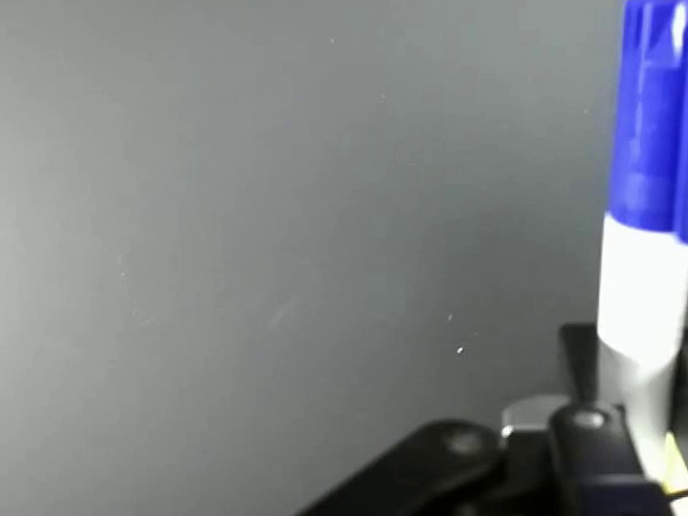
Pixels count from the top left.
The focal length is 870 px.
closest to lens, the marker located at (669,123) or point (321,455): The marker located at (669,123).
proximity winner point (631,278) vs point (352,210): Point (631,278).
point (442,323) camera depth: 327 millimetres.
the marker located at (669,123) to point (457,49) dist: 199 millimetres.
point (457,49) distance from viewpoint: 323 millimetres.
measured depth of point (278,256): 337 millimetres.
